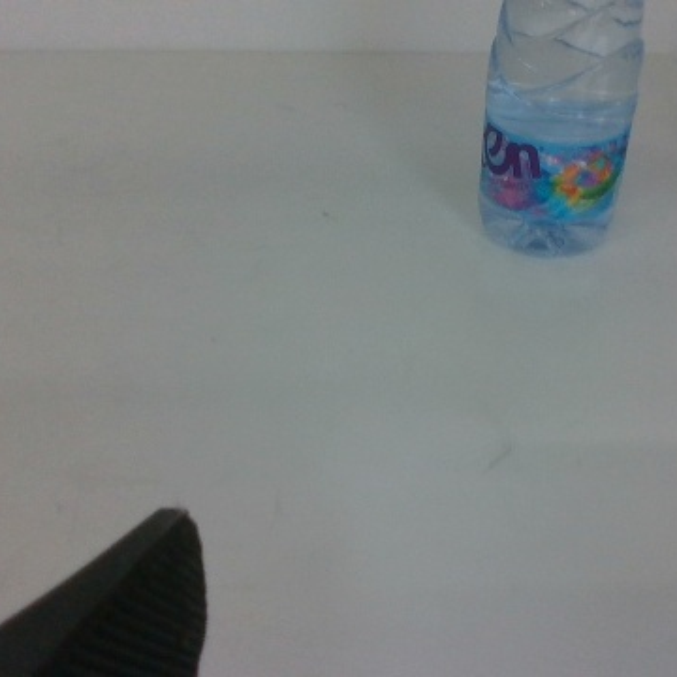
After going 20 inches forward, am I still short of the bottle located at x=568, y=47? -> No
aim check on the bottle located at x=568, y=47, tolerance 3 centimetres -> No
